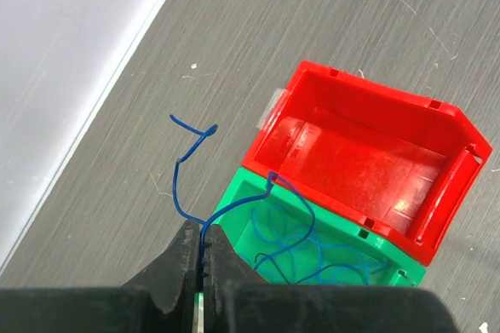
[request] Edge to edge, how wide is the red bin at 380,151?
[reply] 119 mm
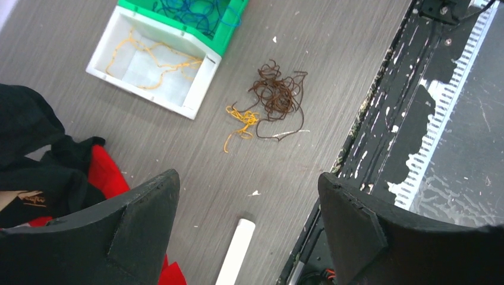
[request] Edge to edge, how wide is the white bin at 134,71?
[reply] 119 mm
